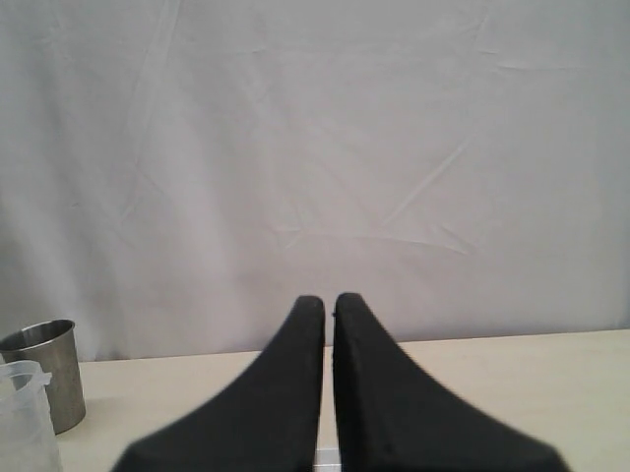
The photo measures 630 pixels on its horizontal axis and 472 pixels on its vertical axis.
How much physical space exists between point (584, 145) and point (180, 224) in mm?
613

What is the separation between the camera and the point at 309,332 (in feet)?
0.307

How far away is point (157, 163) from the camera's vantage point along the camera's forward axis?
0.764 m

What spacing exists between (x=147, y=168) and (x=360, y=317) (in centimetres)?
72.5

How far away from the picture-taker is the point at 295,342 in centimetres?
8.9

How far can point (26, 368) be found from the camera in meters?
0.423

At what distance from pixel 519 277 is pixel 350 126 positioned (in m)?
0.343

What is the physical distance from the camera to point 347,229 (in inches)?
29.64

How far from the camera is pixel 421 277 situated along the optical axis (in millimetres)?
755

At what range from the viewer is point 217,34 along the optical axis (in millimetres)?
721

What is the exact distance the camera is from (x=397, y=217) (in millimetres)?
742

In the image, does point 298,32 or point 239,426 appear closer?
point 239,426

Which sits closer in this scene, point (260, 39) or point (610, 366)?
point (610, 366)

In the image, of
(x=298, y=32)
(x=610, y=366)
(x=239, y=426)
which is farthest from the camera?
(x=298, y=32)

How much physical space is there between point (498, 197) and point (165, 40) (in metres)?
0.547

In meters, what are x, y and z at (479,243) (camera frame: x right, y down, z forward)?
(0.250, 0.040, 0.737)

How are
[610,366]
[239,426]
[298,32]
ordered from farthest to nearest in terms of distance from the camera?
[298,32] > [610,366] > [239,426]

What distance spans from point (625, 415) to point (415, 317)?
1.030 ft

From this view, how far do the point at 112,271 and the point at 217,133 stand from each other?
290mm

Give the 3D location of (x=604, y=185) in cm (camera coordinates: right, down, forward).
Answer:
(41.6, -4.6, 70.3)

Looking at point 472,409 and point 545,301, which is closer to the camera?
point 472,409

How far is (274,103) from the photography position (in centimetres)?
73.0

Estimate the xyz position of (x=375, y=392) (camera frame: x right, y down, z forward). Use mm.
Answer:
(9, 26, 72)
